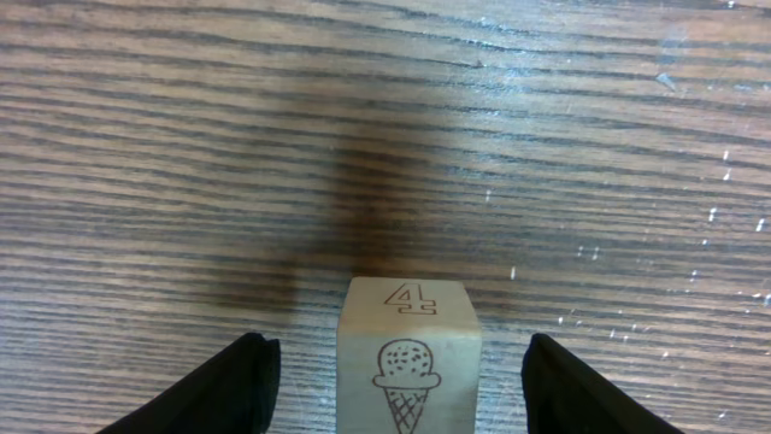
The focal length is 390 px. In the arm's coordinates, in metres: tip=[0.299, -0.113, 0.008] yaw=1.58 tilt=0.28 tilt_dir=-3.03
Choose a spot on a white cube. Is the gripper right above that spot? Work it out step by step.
White cube: at (407, 327)
Spot straight below the gripper: (383, 356)
Error right in the image ≈ 0.005 m
Error up in the image ≈ 0.013 m
Image right, in the arm's axes = (cos(yaw), sin(yaw)) = (cos(1.58), sin(1.58)) = (-0.009, 1.000)
Image up, in the arm's axes = (-sin(yaw), cos(yaw)) = (-1.000, -0.009)
Move = error right · image right + error up · image up = 0.005 · (-0.009, 1.000) + 0.013 · (-1.000, -0.009) = (-0.013, 0.005) m
Target = tip + move = (0.299, -0.113) + (-0.013, 0.005) = (0.286, -0.108) m
Distance to move = √((-0.013)² + 0.005²) = 0.014 m
Lined up (within 0.02 m)? 0.014 < 0.02, so yes
